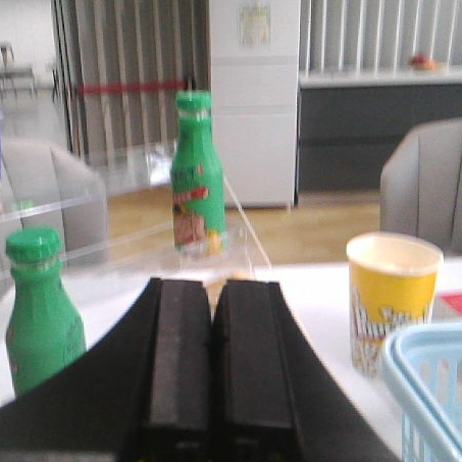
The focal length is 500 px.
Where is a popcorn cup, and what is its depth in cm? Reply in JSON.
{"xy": [382, 300], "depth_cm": 63.4}
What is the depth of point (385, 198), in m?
1.73
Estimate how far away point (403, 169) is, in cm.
172.6
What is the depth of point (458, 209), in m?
1.78
